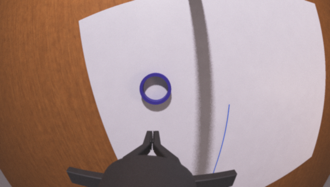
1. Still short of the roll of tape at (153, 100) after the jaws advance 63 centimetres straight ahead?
no
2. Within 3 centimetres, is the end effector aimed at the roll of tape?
no
